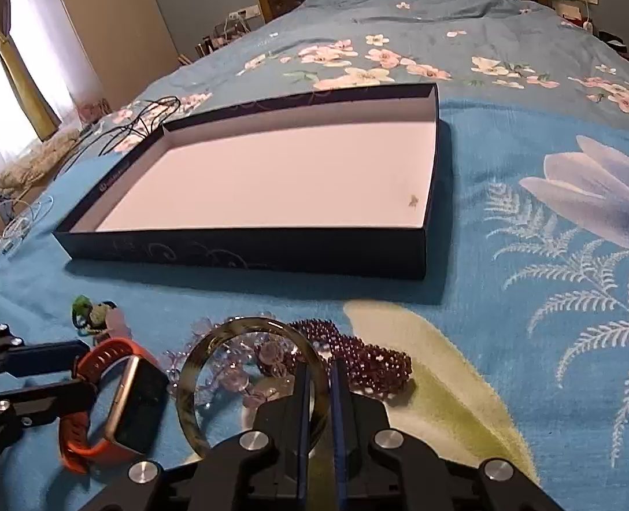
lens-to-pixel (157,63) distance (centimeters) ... 236
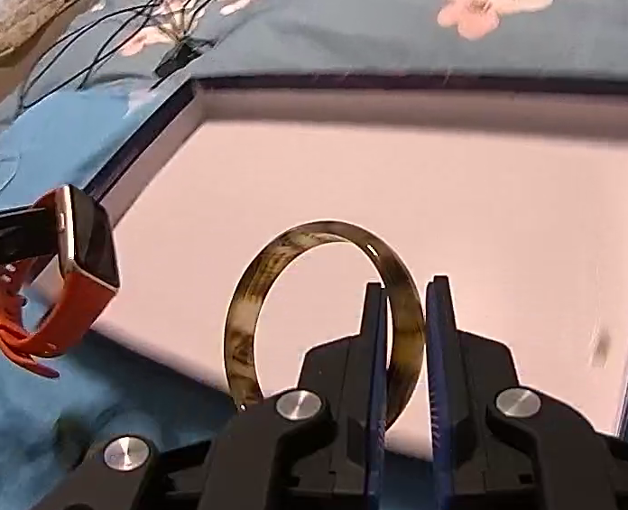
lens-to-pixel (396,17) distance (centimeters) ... 49
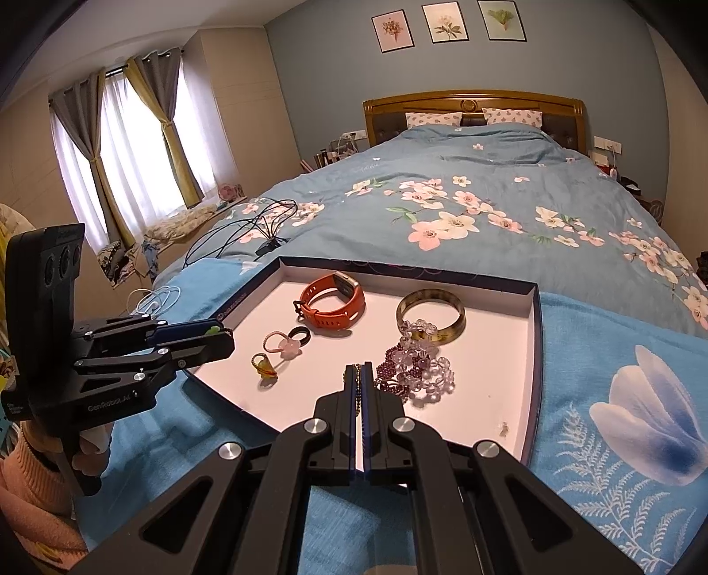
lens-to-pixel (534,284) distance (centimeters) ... 20
